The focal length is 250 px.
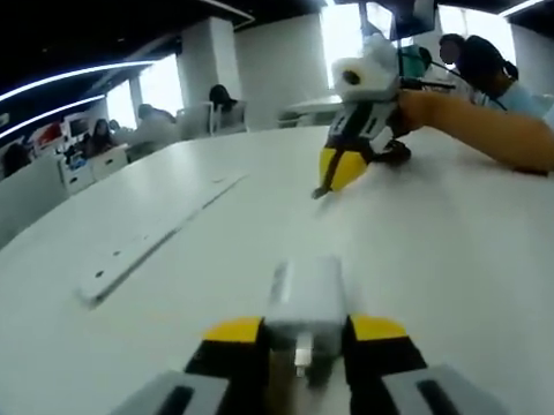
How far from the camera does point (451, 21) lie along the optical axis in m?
2.490

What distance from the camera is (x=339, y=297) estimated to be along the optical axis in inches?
3.93

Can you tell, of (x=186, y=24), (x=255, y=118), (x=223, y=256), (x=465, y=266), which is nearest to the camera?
(x=465, y=266)

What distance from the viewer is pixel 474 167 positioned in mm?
281

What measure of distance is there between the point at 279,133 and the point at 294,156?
31.2cm

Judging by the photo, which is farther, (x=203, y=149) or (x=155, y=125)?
(x=155, y=125)

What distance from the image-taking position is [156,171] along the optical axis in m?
0.567

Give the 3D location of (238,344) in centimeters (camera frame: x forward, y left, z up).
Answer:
(7.9, 1.5, -5.0)

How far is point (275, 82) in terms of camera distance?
4215mm

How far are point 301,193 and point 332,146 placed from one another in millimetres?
67

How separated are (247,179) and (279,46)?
463.7cm

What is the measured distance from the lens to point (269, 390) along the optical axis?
9.3cm

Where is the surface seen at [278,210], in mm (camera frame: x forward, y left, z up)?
(263, -2, -3)

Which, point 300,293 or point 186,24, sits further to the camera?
point 186,24

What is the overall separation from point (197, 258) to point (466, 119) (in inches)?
15.31

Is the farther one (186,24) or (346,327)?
(186,24)

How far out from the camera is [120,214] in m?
0.337

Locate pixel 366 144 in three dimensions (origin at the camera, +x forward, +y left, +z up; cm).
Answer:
(25.2, -9.9, 7.1)

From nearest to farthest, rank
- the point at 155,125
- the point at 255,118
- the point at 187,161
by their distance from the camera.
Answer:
1. the point at 187,161
2. the point at 155,125
3. the point at 255,118

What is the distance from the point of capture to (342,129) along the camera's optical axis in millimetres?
284

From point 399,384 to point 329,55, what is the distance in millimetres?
4615

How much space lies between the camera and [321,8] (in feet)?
10.769

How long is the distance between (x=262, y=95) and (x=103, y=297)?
4.804 metres
